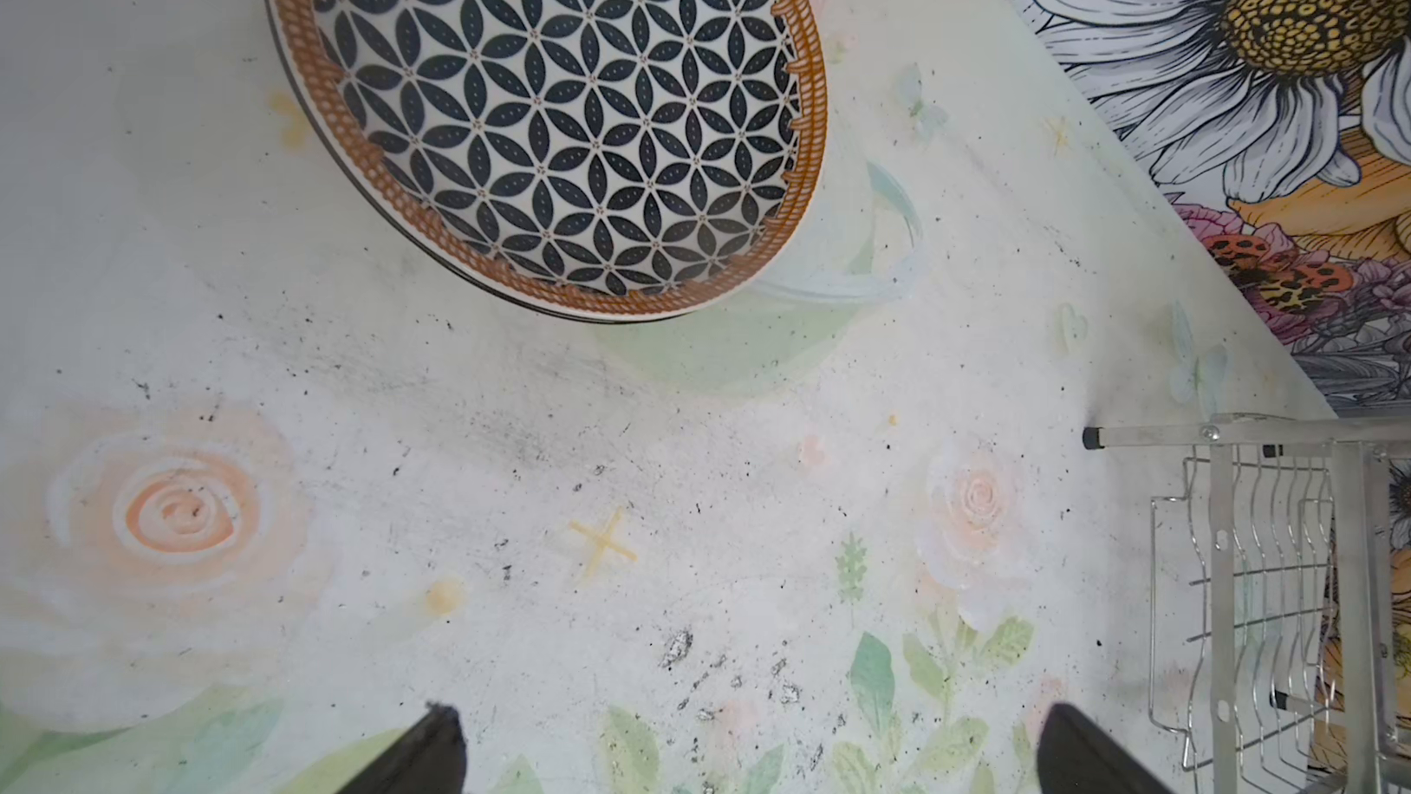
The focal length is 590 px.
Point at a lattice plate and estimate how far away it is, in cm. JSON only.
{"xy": [540, 98], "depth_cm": 23.4}
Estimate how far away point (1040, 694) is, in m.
0.399
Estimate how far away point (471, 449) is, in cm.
23.2
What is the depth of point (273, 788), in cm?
19.8
